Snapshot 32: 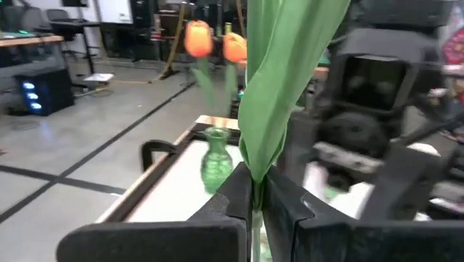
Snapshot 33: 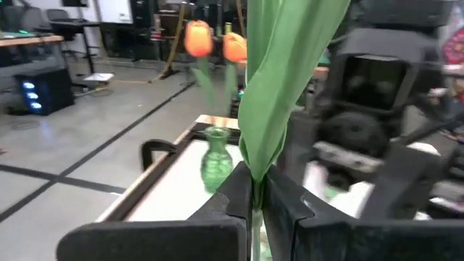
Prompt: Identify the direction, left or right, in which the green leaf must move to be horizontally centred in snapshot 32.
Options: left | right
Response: left

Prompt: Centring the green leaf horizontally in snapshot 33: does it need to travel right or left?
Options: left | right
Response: left

